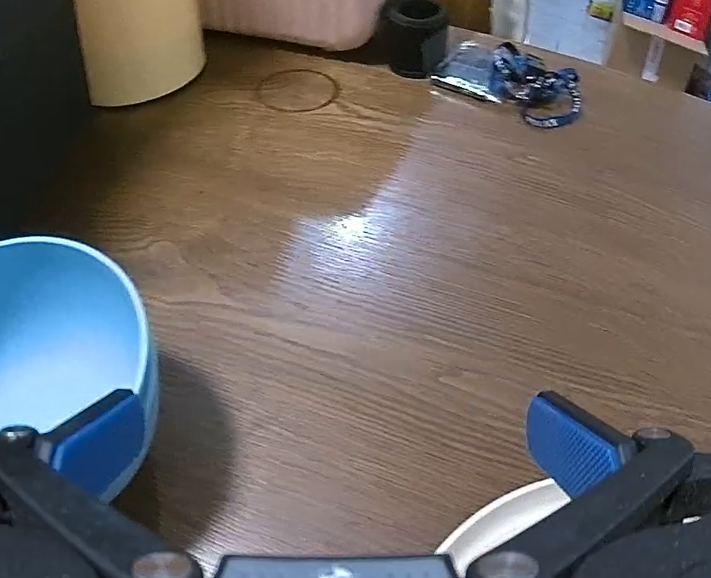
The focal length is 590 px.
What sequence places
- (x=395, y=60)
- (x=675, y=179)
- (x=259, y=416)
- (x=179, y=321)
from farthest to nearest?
(x=395, y=60) → (x=675, y=179) → (x=179, y=321) → (x=259, y=416)

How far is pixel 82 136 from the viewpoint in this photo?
498mm

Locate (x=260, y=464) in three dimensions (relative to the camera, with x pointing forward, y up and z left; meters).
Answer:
(0.314, -0.098, 0.052)

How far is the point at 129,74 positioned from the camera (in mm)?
498

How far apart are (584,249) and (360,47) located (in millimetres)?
341

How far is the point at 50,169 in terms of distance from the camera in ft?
1.520

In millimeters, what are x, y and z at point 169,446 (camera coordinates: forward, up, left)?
(317, -91, 105)

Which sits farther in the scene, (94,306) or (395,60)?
(395,60)

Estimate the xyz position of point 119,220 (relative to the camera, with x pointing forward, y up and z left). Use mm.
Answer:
(429, 52, 183)

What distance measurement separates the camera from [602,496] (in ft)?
0.234

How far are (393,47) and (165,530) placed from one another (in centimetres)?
47.7

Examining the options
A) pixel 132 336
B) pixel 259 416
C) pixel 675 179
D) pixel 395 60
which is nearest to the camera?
pixel 132 336

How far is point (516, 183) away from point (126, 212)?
31.7cm

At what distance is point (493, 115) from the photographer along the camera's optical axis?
0.529 m

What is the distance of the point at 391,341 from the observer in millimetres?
369

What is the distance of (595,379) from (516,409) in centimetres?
6.0

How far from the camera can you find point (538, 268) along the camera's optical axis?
41.1 centimetres

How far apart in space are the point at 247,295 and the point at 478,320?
15.3cm

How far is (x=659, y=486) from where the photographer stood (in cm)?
7.2

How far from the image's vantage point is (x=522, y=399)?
34.4 cm

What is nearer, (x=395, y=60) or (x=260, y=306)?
(x=260, y=306)

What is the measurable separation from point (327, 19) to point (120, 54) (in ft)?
0.681

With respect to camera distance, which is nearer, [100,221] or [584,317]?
[584,317]
